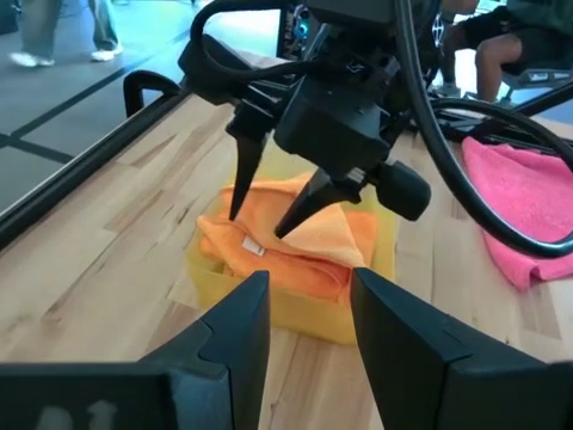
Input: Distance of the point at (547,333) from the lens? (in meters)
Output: ~0.40 meters.
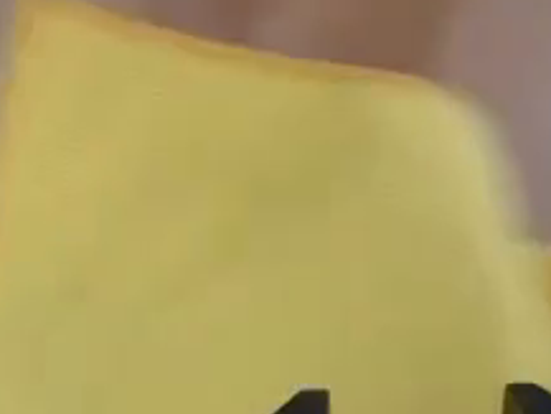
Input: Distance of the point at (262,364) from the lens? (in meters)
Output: ~0.21 meters.
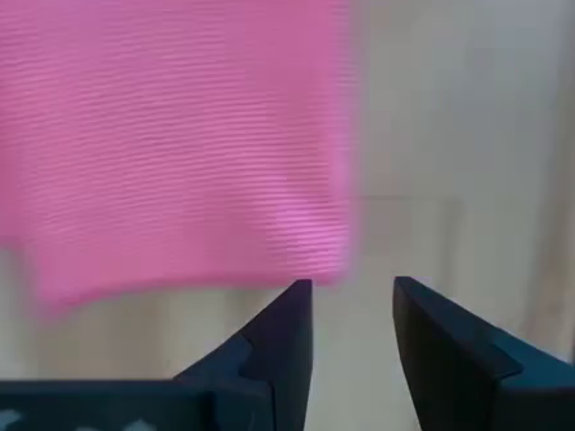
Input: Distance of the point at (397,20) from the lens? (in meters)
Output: ~0.14 meters.
